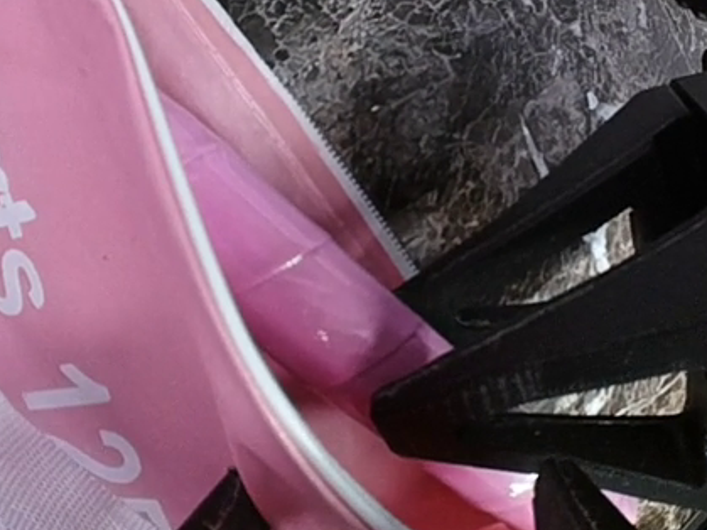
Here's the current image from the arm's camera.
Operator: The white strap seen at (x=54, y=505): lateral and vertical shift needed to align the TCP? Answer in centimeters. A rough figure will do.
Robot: 7 left, 1 down
